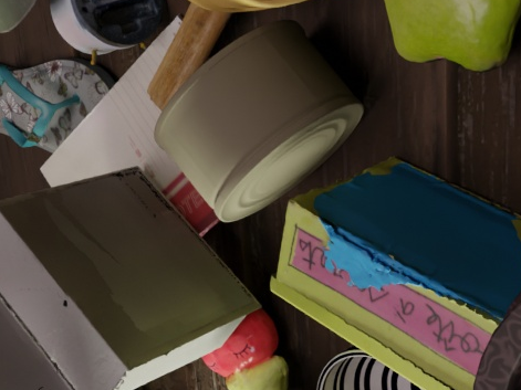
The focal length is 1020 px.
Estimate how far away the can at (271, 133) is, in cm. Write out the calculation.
Edges: (185, 176), (326, 62)
Actual size ≈ 12.5 cm
Apparent size = √((326 − 185)² + (176 − 62)²) = 181 px
Depth = focal length × actual size ÷ apparent size = 1020 × 12.5 ÷ 181 = 70.4 cm
